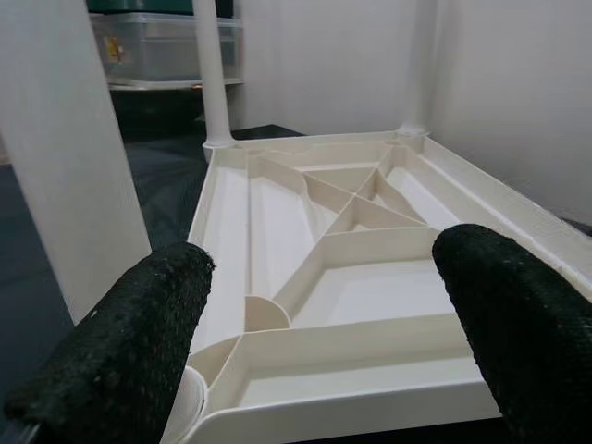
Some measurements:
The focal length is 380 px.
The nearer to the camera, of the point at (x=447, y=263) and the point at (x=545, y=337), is the point at (x=545, y=337).
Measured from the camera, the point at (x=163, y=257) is 8.4 centimetres away.
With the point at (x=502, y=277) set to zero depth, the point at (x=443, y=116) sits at 50.1 centimetres.
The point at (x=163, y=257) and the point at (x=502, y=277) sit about 7.1 centimetres from each other.
